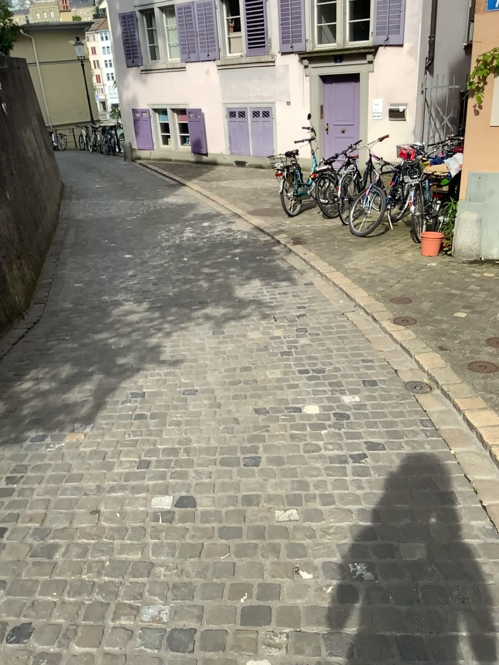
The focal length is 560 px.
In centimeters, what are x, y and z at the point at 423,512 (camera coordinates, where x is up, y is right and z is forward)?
(-79, 74, 235)

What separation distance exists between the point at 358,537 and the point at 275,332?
2315 mm

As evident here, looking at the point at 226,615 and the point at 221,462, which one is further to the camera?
the point at 221,462

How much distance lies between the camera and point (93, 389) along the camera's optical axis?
3559 millimetres

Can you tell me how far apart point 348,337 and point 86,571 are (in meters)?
2.67

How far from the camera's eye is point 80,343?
434 cm

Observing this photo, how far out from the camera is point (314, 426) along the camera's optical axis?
10.0ft

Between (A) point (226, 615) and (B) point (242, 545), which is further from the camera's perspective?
(B) point (242, 545)

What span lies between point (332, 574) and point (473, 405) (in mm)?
1548

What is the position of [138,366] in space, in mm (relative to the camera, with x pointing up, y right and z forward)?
(-287, -773, 3891)

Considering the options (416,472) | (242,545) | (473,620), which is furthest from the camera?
(416,472)

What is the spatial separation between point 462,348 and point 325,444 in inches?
58.6

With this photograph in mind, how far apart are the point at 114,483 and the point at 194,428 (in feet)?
1.96

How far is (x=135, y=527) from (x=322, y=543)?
0.77 m

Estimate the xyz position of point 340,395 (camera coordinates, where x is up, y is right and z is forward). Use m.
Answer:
(-0.42, 0.56, 3.39)

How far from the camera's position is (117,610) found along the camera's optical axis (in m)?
1.89

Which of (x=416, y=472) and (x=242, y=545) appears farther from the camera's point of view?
(x=416, y=472)

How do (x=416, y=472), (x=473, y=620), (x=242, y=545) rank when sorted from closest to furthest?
1. (x=473, y=620)
2. (x=242, y=545)
3. (x=416, y=472)

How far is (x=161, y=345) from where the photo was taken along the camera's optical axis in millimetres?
4227

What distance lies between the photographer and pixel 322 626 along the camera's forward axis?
1.82 meters

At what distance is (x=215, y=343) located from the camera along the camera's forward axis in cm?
423

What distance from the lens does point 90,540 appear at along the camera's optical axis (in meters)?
2.23

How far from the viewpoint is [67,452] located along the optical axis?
287 centimetres
